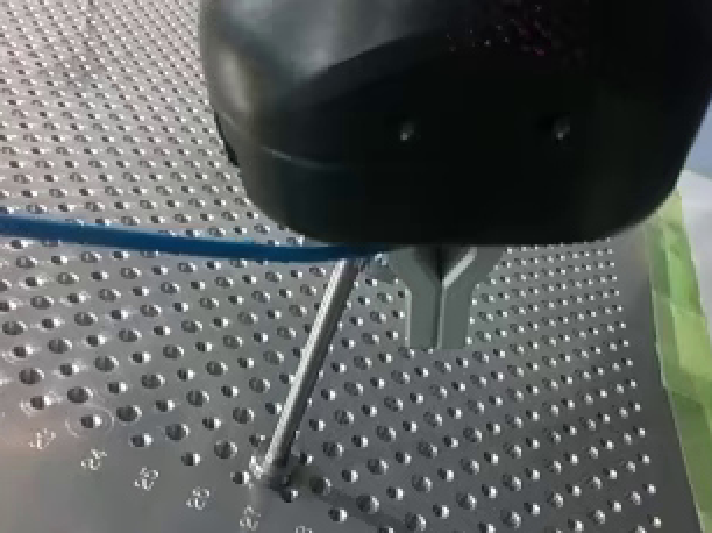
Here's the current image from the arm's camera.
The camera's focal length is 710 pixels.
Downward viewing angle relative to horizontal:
32°
